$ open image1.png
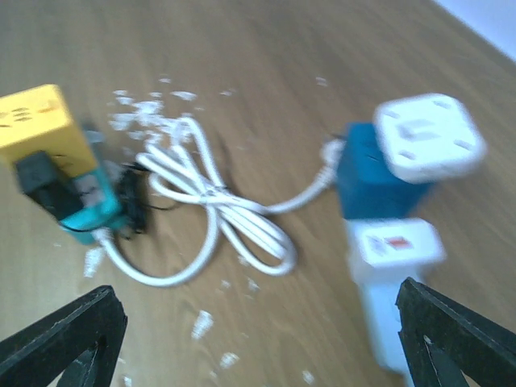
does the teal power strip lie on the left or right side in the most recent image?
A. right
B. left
B.
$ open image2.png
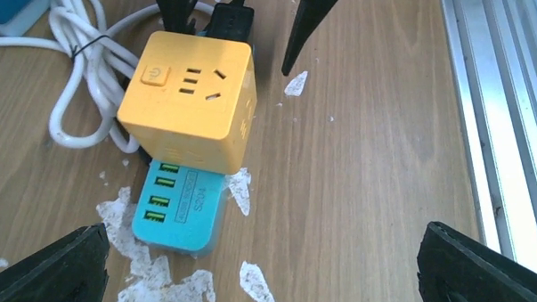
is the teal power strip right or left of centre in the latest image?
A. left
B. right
A.
